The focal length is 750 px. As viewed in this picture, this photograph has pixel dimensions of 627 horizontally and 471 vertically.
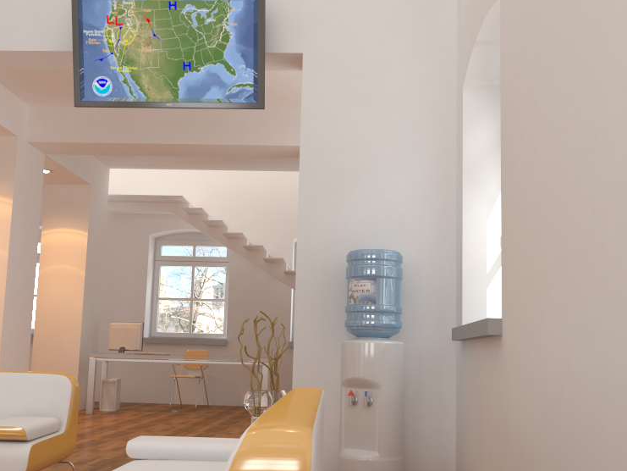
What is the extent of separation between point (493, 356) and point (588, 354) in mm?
1531

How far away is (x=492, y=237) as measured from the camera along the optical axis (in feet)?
16.2

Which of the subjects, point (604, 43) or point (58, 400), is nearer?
point (604, 43)

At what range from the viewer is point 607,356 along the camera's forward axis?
2071 mm

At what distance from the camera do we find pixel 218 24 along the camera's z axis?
5389 millimetres

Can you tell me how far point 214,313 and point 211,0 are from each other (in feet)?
29.7

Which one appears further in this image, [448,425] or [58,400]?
[448,425]

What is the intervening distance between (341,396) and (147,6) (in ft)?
10.0

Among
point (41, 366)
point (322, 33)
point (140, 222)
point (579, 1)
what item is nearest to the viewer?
point (579, 1)

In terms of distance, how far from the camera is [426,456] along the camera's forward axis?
504 centimetres

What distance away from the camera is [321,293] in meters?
5.25

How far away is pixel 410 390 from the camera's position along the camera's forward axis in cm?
511

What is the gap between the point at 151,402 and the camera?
37.8 feet

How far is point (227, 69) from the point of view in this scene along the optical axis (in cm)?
542

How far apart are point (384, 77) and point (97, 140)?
3.85 m

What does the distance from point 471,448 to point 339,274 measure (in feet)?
5.01

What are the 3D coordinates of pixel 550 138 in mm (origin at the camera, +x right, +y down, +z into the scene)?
(870, -355, 2760)

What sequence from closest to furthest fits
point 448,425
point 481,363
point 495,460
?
point 495,460 < point 481,363 < point 448,425

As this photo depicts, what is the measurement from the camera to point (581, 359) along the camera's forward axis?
2307mm

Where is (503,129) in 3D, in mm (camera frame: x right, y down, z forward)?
(922, -514, 3645)

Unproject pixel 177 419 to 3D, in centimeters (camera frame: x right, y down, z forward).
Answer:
(-161, 218, 884)

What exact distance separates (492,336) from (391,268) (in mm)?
1169

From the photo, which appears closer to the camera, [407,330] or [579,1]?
[579,1]
